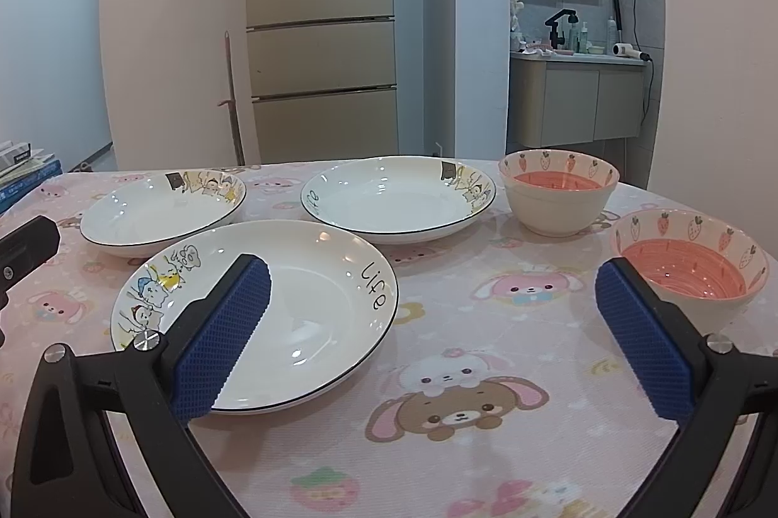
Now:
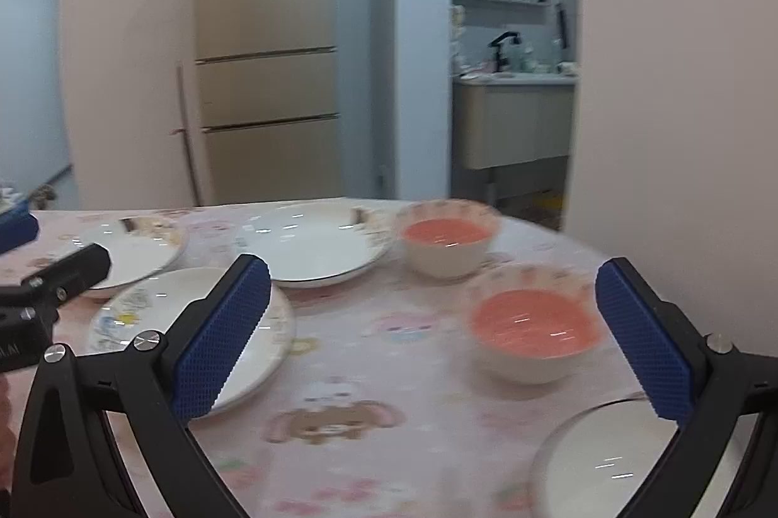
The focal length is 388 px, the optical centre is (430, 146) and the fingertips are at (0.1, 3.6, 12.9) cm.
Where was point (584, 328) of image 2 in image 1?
[733, 277]
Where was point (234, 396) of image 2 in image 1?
[330, 377]
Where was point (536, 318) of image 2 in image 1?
[674, 272]
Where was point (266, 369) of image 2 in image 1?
[367, 341]
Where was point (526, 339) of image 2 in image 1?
[673, 292]
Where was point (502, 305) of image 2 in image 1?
[639, 257]
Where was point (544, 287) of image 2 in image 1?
[679, 237]
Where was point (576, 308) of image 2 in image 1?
[719, 257]
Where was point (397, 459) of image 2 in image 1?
[551, 450]
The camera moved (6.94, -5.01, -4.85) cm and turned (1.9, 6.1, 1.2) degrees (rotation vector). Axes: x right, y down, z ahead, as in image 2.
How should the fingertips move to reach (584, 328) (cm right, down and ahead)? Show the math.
Match in image 1: (733, 277)
Lens distortion: too large to triangulate
Estimated depth ≈ 28.0 cm
Right of the camera ≈ 12.9 cm
Down from the camera ≈ 15.1 cm
Offset = (right, down, depth) - fingertips = (12.9, 15.1, 28.0) - (0.1, 3.6, 12.9) = (12.8, 11.5, 15.1) cm
Is that point where the fingertips would close? no
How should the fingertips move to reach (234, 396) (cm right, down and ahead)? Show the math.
Match in image 1: (330, 377)
Lens distortion: too large to triangulate
Estimated depth ≈ 20.1 cm
Right of the camera ≈ -13.5 cm
Down from the camera ≈ 17.3 cm
Offset = (right, down, depth) - fingertips = (-13.5, 17.3, 20.1) - (0.1, 3.6, 12.9) = (-13.6, 13.7, 7.2) cm
Is that point where the fingertips would close? no
